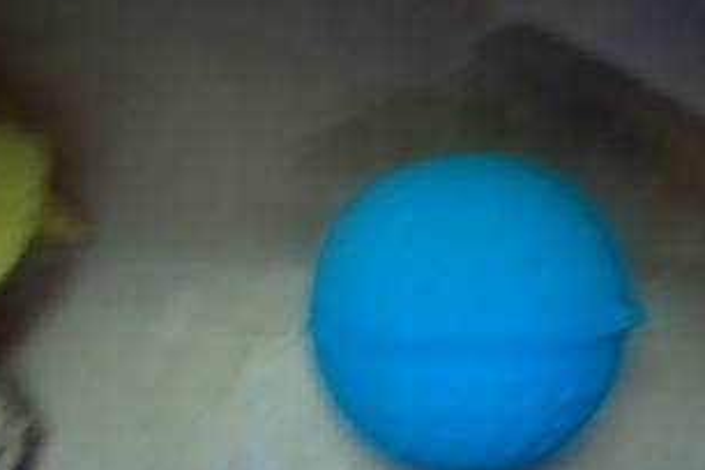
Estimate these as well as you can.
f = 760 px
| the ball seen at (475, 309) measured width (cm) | 4 |
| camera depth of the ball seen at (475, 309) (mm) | 81 |
